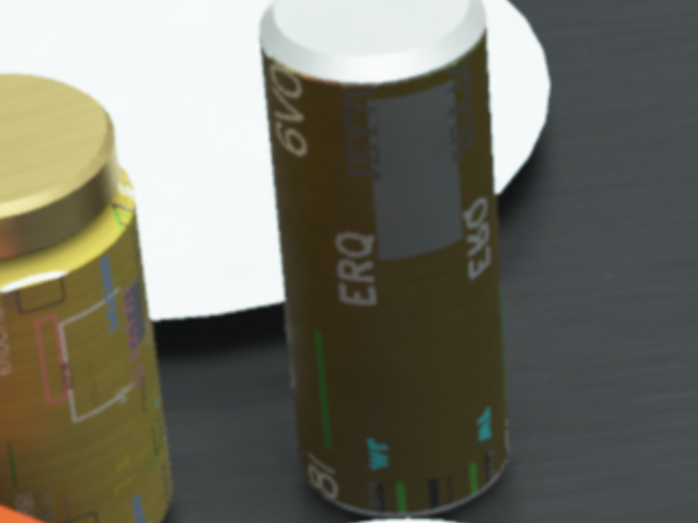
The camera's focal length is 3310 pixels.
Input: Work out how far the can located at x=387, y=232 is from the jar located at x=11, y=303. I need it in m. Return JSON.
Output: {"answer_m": 0.088}
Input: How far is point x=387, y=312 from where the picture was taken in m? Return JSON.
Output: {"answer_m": 0.779}
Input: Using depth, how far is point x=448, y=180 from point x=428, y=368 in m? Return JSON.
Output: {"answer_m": 0.052}
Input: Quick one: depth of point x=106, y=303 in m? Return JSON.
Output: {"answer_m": 0.767}
